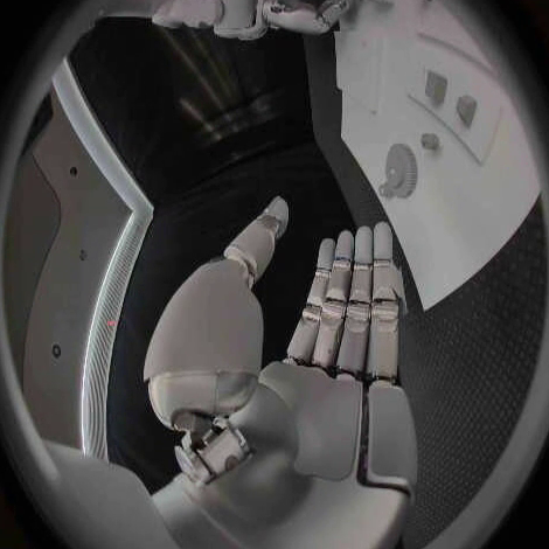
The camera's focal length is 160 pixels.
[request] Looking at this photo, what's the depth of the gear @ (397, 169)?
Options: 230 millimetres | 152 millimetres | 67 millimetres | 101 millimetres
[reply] 152 millimetres
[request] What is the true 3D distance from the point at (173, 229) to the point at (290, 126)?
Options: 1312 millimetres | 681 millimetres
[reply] 1312 millimetres
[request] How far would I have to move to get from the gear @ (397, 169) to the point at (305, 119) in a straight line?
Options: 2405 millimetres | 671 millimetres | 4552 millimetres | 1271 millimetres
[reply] 1271 millimetres
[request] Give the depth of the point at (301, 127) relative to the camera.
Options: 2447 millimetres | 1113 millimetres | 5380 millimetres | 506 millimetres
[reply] 1113 millimetres
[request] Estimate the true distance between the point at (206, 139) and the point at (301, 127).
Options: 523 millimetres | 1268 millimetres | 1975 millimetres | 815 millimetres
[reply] 815 millimetres
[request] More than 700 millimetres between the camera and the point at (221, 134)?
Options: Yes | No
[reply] Yes
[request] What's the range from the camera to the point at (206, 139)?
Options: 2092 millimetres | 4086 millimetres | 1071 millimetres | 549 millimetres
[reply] 1071 millimetres
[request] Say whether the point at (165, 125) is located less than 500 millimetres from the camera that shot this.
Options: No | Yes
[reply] No
